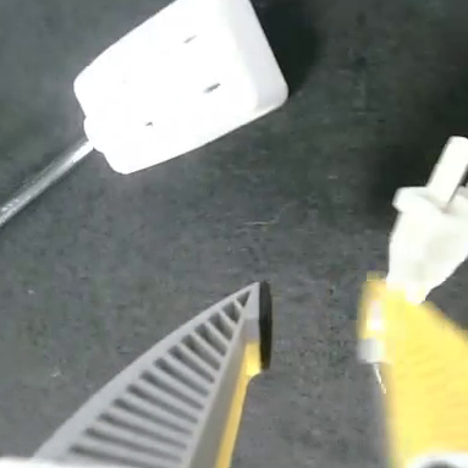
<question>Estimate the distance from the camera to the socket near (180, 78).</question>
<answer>13.9 centimetres.</answer>
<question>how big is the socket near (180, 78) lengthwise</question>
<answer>5.7 centimetres.</answer>
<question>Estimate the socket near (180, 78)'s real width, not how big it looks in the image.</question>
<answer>3.3 centimetres.</answer>
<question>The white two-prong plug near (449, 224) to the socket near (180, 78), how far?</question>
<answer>7.5 centimetres.</answer>
